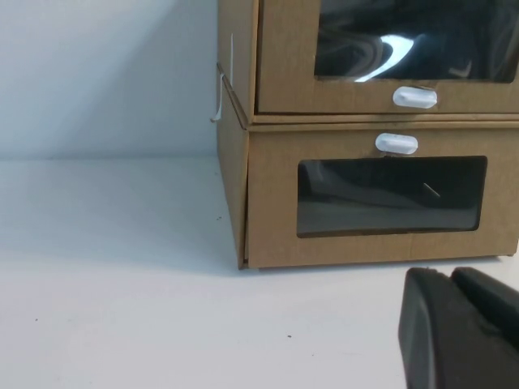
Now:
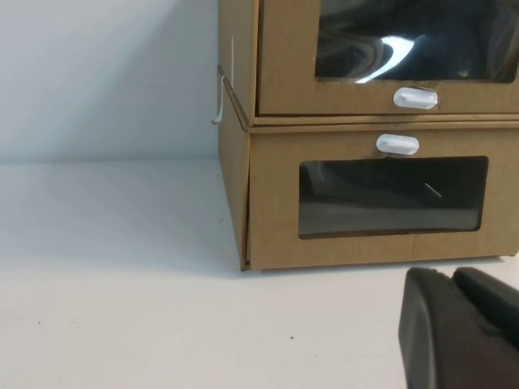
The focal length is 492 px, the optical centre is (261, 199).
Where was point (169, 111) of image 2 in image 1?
[167, 109]
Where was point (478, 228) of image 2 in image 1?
[476, 228]
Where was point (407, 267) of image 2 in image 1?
[407, 267]
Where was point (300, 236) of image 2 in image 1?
[298, 235]
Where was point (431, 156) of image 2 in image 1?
[429, 155]
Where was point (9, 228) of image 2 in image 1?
[6, 225]
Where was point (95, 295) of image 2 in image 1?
[92, 293]
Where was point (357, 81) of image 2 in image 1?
[356, 80]
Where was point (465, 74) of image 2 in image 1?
[465, 73]
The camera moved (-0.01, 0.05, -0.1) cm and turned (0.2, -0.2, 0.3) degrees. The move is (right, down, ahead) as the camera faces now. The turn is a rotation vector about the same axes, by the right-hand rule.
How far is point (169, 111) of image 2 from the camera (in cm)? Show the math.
Same point in image 1: (167, 109)
Lens distortion: small
Corrected for the turn = (167, 109) rotated by (-0.2, 0.2, -0.3) degrees = (168, 111)
Parallax in x = 168 − 169 = -1 px, too small to triangulate
Depth ≈ 72.2 cm
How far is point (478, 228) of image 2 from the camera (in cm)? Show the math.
Same point in image 1: (476, 228)
Lens distortion: small
Corrected for the turn = (476, 228) rotated by (-0.2, 0.2, -0.3) degrees = (478, 229)
Parallax in y = 229 − 228 = 1 px, too small to triangulate
Depth ≈ 47.4 cm
